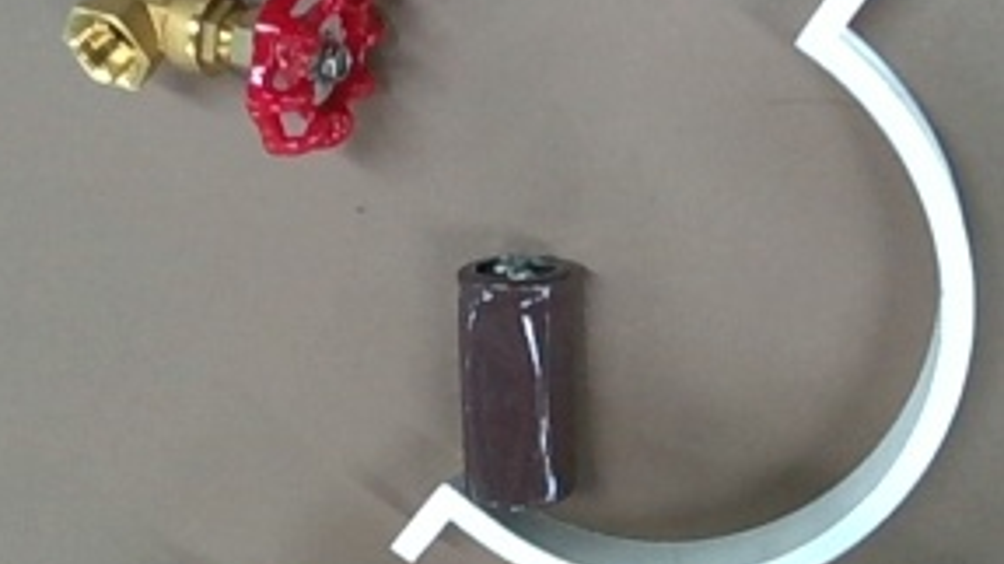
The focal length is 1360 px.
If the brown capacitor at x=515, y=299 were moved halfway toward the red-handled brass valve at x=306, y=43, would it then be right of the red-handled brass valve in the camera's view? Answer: yes
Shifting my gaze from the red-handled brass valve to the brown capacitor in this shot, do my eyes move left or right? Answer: right
